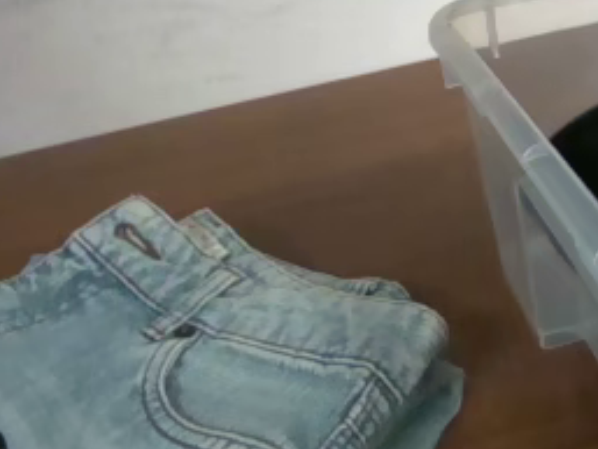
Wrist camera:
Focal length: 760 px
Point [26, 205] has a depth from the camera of 57.2 centimetres.
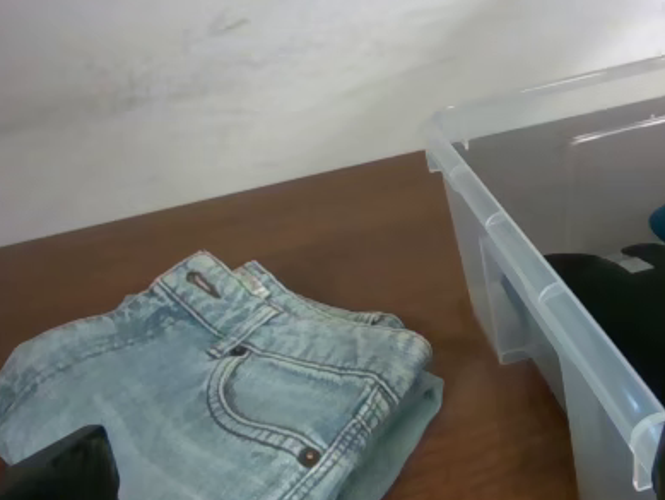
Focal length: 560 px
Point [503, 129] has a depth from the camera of 33.5 centimetres.
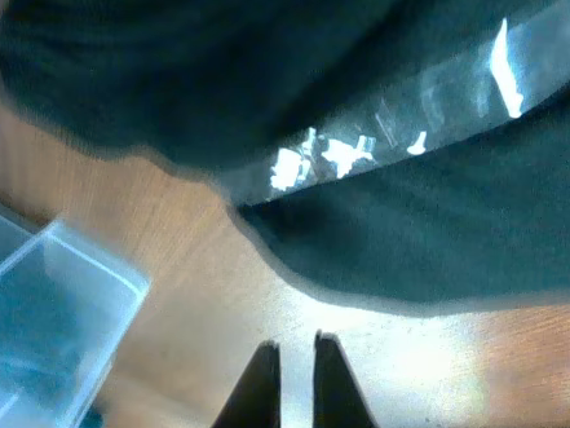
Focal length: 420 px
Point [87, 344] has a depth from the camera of 23.9 centimetres.
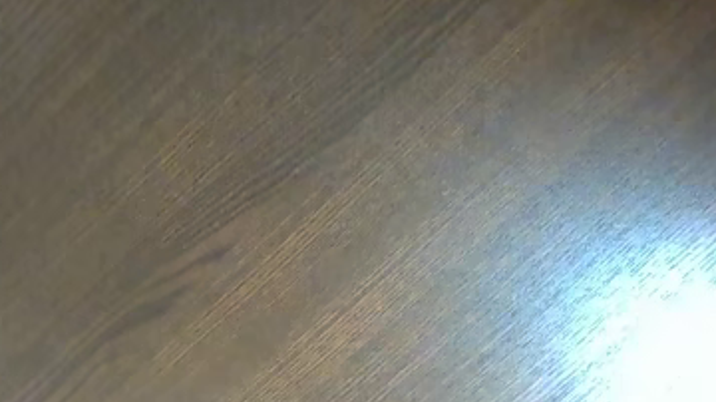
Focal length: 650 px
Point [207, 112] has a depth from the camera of 38.4 centimetres.
